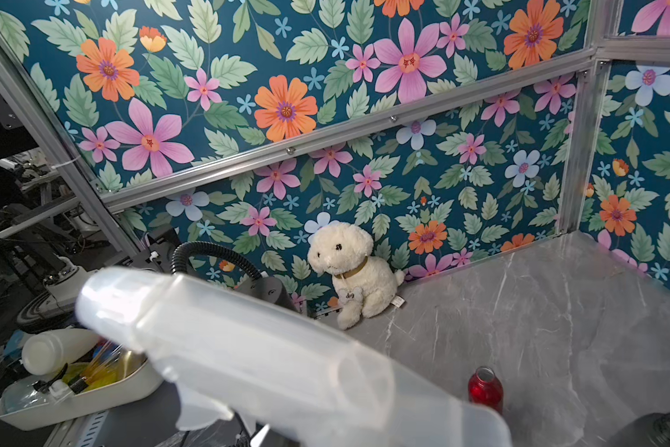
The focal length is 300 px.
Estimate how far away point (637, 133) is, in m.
0.584
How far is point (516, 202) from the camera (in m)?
0.767
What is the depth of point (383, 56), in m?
0.563
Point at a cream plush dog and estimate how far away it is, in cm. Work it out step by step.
Pixel: (366, 283)
Endpoints: (335, 222), (377, 314)
Span in pixels = sqrt((377 - 335)**2 + (314 - 222)**2) = 101 px
Actual span ~ 22.0 cm
Depth = focal length * actual span / span in pixels = 300 * 22.0 / 101 = 65.3 cm
